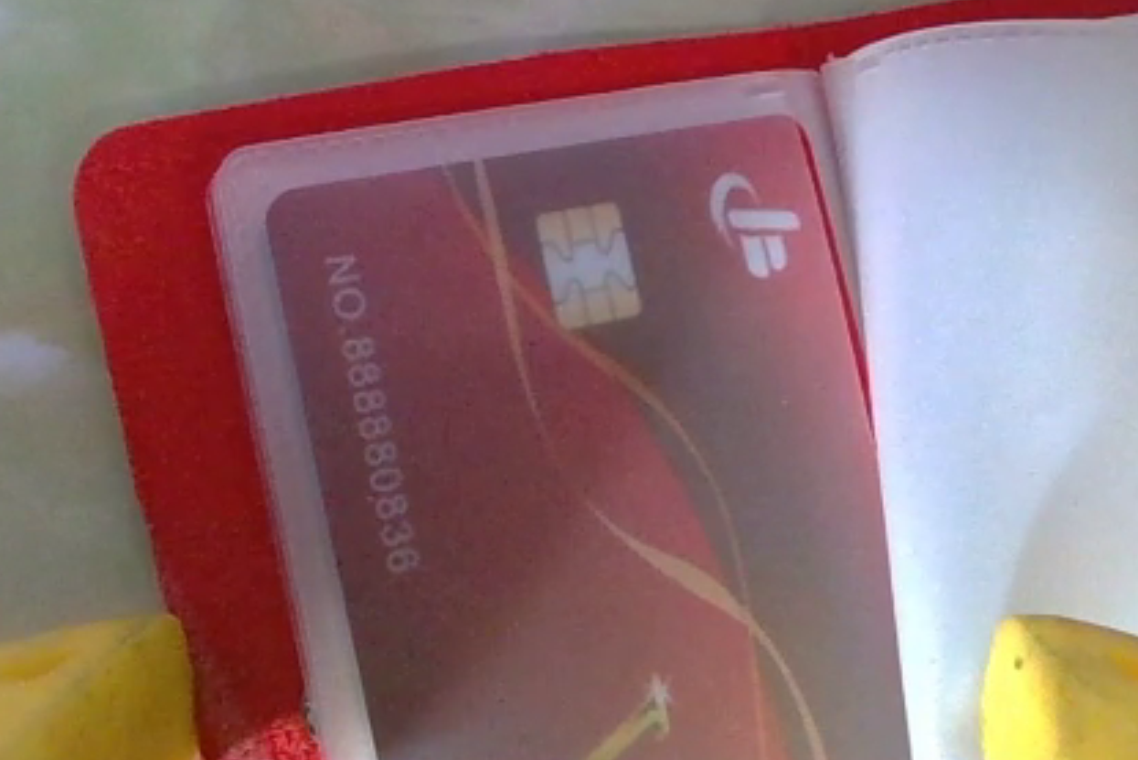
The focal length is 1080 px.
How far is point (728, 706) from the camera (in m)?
0.098
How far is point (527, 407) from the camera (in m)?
0.096
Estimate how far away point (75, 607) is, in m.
0.094
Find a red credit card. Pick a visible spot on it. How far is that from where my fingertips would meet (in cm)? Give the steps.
Where the fingertips would meet: at (585, 605), depth: about 9.5 cm
Red credit card: at (574, 547), depth: about 9.6 cm
Ahead = object depth - fingertip depth = 9.6 - 9.5 = 0.1 cm
Right of the fingertips: about -0.1 cm
Down from the fingertips: about -0.5 cm
Distance = sqrt(ahead^2 + right^2 + down^2) = sqrt(0.1^2 + (-0.1)^2 + (-0.5)^2) = 0.5 cm
